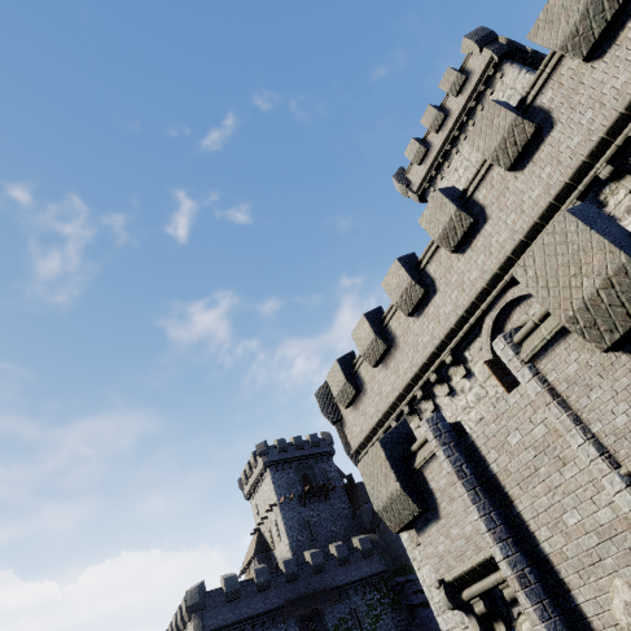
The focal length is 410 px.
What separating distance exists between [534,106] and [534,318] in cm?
706

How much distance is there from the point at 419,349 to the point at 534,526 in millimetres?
7521

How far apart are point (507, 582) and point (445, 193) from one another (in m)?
10.4

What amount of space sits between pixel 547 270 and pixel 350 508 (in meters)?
56.6

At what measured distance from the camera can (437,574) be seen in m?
10.0

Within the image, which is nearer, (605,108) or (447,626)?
(605,108)

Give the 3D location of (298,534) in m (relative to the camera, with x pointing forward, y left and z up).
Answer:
(52.50, 2.04, -25.90)

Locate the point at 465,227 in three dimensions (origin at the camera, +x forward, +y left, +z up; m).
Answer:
(12.96, -4.72, 2.83)

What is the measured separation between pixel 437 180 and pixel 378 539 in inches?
1556

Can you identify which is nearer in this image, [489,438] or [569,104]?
[489,438]

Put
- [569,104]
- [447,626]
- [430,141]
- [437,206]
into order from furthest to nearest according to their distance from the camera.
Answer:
1. [430,141]
2. [447,626]
3. [437,206]
4. [569,104]

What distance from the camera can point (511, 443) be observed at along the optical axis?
8740 millimetres

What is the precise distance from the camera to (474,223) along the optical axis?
42.2 feet

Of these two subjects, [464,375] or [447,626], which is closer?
[464,375]

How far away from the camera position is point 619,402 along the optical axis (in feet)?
21.7

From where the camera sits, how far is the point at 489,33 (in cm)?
2475

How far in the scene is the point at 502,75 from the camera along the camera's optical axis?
79.6ft

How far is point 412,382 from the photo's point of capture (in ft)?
51.7

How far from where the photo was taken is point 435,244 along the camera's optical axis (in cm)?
1436

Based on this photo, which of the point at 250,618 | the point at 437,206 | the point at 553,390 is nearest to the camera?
the point at 553,390

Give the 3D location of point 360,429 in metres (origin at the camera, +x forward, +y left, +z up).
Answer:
(18.65, -1.97, -4.83)

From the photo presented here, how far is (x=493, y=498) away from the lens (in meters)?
8.97

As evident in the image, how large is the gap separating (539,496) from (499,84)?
82.1 ft
